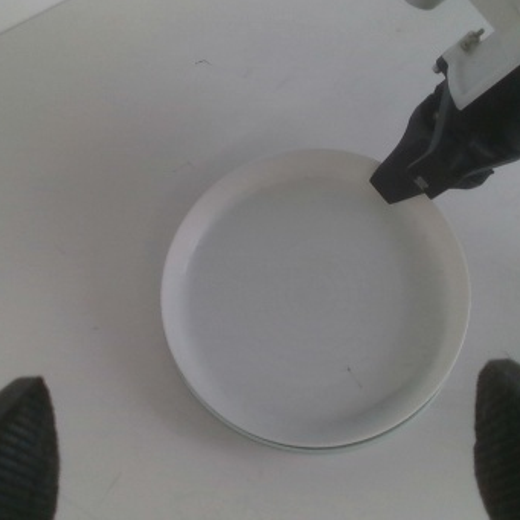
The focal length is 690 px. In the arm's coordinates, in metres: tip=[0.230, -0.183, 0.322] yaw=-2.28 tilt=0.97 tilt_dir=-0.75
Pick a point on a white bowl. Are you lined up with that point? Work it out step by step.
White bowl: at (317, 301)
Where the gripper would land if lowered vertically: below the picture
Error right in the picture ≈ 0.058 m
Error up in the picture ≈ 0.193 m
Picture right, in the arm's axes = (cos(yaw), sin(yaw)) = (cos(-2.28), sin(-2.28)) = (-0.651, -0.759)
Picture up, in the arm's axes = (-sin(yaw), cos(yaw)) = (0.759, -0.651)
Move = error right · picture right + error up · picture up = 0.058 · (-0.651, -0.759) + 0.193 · (0.759, -0.651) = (0.109, -0.170) m
Target = tip + move = (0.230, -0.183) + (0.109, -0.170) = (0.339, -0.353) m
Length of the move = √(0.109² + (-0.170)²) = 0.202 m
Lined up (within 0.02 m)? 0.202 ≥ 0.02, so no
